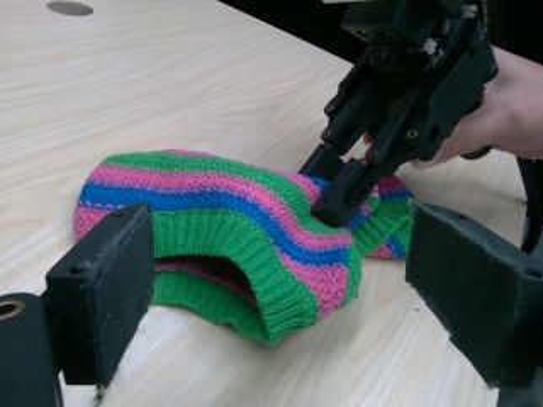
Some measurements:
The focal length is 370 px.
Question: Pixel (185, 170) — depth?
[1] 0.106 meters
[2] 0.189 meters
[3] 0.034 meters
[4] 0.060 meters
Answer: 2

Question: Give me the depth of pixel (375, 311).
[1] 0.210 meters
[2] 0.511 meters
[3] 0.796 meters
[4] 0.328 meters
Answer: 1

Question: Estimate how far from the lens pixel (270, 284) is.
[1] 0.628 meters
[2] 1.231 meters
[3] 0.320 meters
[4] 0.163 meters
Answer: 4

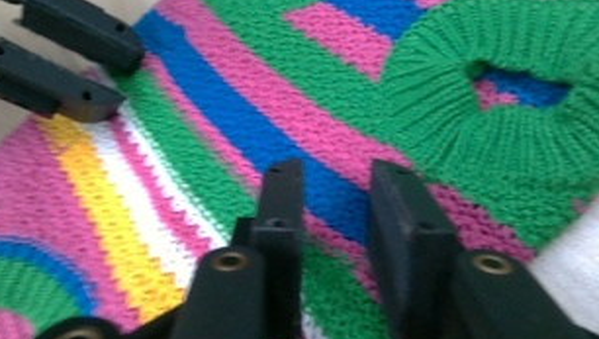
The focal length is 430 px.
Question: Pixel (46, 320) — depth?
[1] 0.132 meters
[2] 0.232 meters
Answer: 1

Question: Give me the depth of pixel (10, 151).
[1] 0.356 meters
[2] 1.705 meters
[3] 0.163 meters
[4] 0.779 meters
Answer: 3

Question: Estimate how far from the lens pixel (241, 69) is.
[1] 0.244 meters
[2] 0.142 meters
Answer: 2

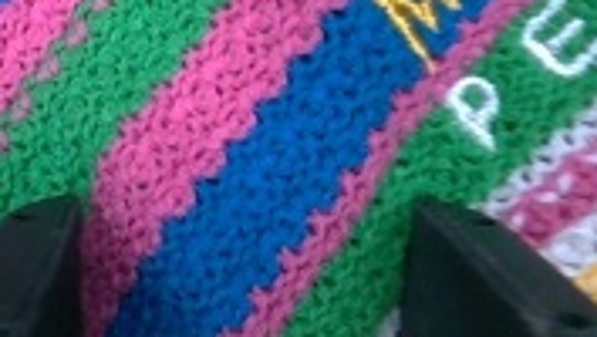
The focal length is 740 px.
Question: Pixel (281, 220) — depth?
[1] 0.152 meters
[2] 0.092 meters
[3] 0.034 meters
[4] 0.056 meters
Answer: 2

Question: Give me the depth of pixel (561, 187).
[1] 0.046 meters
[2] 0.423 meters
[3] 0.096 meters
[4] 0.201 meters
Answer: 3

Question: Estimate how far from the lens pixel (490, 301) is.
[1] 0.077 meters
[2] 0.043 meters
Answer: 1

